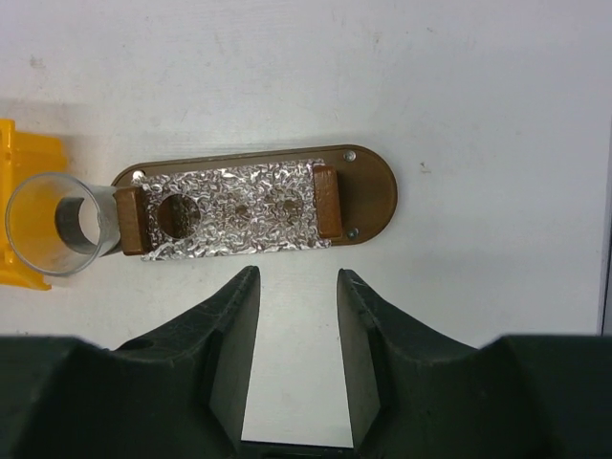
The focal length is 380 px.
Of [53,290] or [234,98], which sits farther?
[53,290]

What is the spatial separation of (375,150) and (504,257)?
175 millimetres

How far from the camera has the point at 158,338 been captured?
77mm

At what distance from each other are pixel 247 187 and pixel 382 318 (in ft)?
0.795

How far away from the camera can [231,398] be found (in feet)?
0.296

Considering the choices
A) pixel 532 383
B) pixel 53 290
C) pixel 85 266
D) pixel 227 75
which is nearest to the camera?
pixel 532 383

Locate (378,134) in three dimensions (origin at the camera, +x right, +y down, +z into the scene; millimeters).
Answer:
(77, -98, 393)

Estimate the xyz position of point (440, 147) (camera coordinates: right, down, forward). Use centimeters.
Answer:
(14.1, -8.3, 38.8)

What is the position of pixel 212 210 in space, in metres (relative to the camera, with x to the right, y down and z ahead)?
(-0.078, -0.015, 0.322)

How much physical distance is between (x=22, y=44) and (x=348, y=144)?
0.388 meters

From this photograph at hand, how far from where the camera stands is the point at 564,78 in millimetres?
370

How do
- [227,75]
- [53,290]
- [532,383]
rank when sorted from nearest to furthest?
[532,383]
[227,75]
[53,290]

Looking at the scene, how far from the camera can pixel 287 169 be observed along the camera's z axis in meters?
0.313

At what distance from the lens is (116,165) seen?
1.395 ft

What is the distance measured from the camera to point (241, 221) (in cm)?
32.0

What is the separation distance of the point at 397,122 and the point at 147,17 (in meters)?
0.293

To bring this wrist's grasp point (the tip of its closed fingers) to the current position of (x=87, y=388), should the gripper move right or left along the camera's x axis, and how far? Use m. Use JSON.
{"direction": "left", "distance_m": 0.018}

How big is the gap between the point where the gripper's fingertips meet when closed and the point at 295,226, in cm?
16.7

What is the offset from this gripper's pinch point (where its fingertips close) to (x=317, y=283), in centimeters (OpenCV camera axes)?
(1.8, 4.2, 26.4)

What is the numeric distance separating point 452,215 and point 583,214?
0.428 feet

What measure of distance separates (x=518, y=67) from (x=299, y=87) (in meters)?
0.221

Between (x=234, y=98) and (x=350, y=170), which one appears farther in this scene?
(x=234, y=98)

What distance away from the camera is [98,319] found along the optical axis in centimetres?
44.5

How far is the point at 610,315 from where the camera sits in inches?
15.27

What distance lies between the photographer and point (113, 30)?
0.411 metres

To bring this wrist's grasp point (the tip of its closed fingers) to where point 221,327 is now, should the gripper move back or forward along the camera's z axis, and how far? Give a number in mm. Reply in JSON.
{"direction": "back", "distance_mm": 65}

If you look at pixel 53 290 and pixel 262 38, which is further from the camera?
pixel 53 290
